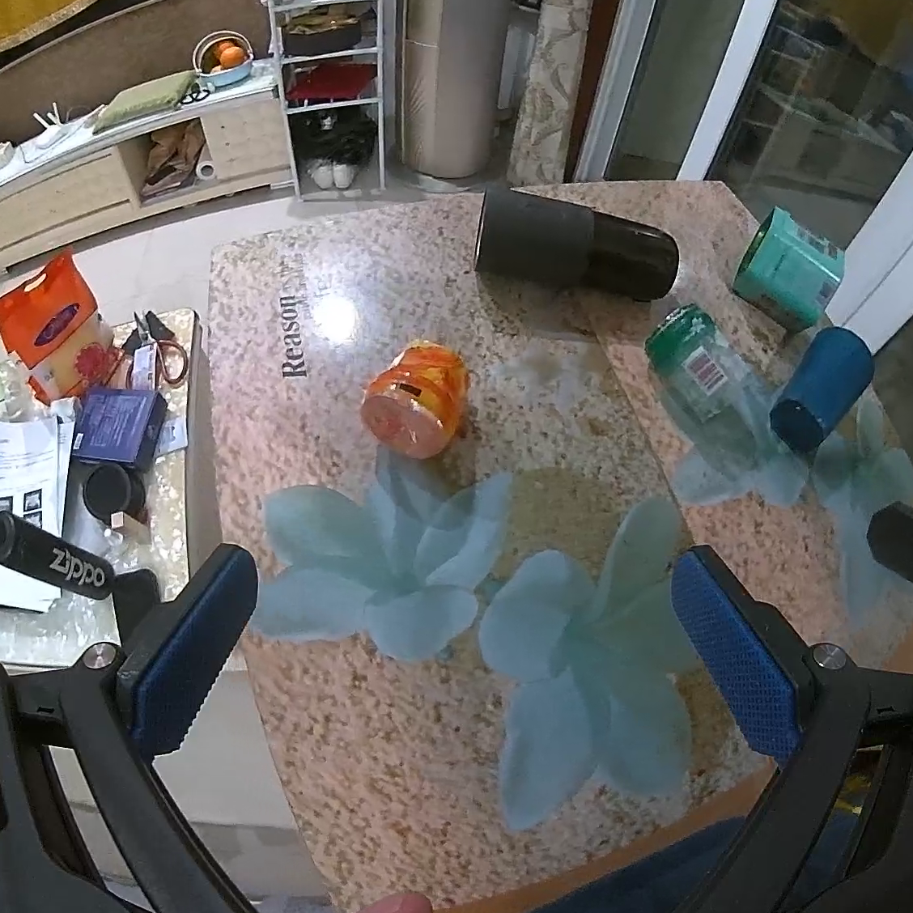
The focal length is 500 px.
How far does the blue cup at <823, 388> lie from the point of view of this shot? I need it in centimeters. That's 35.1 centimeters.
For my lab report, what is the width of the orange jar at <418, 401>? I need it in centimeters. I'd say 8.1 centimeters.
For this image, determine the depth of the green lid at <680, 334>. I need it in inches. I'd say 14.2 inches.
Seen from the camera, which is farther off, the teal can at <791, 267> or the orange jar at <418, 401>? The teal can is more distant.
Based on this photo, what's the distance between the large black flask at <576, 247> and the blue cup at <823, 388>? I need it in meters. About 0.249 meters, straight-line.
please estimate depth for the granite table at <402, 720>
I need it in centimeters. Maybe 26.6 centimeters.
